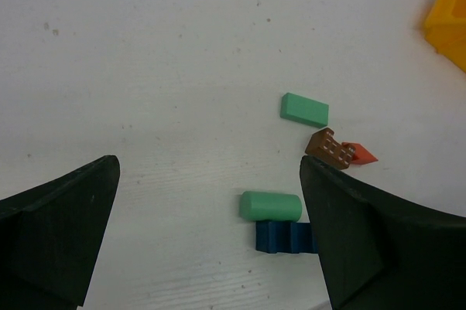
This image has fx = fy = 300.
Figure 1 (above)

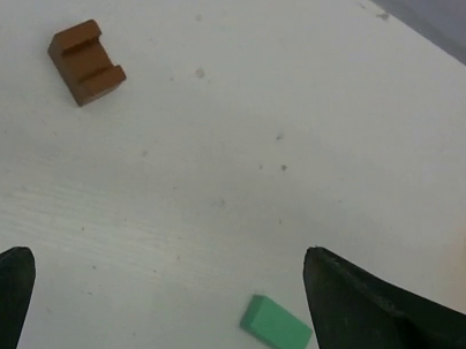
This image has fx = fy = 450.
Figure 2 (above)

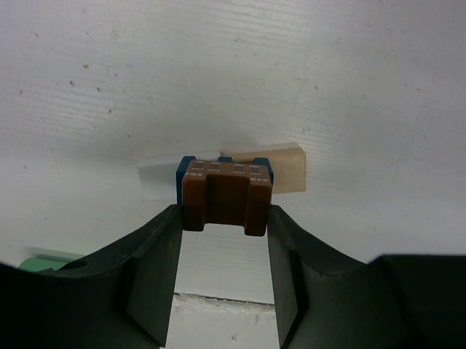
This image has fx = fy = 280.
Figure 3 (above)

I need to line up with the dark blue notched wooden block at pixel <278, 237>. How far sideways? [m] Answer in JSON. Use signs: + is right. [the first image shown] {"right_m": 0.064}
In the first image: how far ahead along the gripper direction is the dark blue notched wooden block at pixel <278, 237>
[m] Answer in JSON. {"value_m": 0.036}
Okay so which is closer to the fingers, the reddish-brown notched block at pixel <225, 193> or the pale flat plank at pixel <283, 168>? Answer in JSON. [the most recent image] {"value": "reddish-brown notched block"}
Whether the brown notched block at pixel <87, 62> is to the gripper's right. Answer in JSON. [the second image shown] {"value": false}
